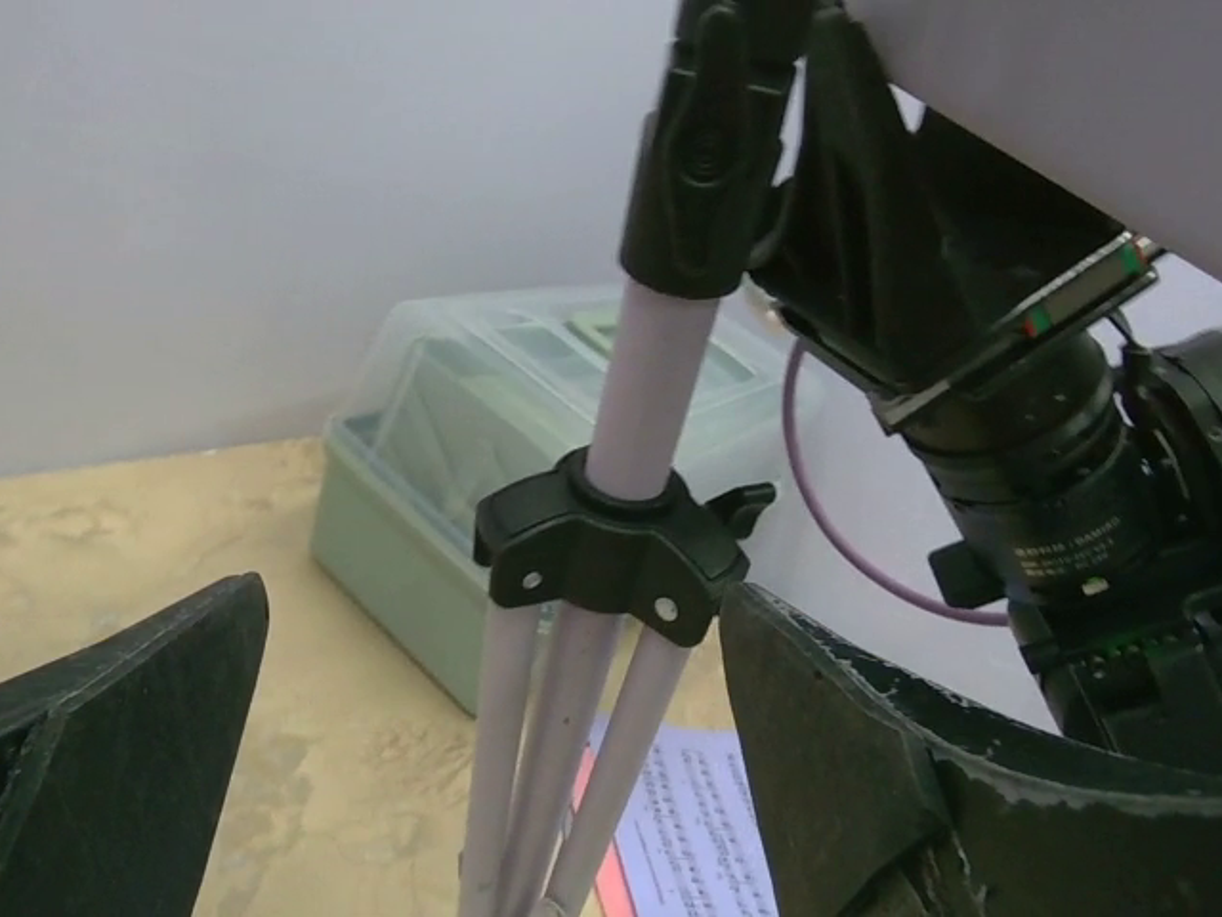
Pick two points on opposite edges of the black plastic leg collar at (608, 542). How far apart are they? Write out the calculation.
Physical size ≈ 6.4 cm
Endpoints: (475, 517), (747, 569)
Size in pixels = sqrt((747 - 475)^2 + (569 - 517)^2) = 277 px
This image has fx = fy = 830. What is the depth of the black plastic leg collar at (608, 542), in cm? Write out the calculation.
Depth = focal length * physical size / size in pixels = 830 * 6.4 / 277 = 19.2 cm
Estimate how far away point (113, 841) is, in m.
0.095
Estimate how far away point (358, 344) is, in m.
0.699
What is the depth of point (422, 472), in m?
0.509
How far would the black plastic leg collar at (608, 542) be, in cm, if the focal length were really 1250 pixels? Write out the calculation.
Depth = focal length * physical size / size in pixels = 1250 * 6.4 / 277 = 28.9 cm
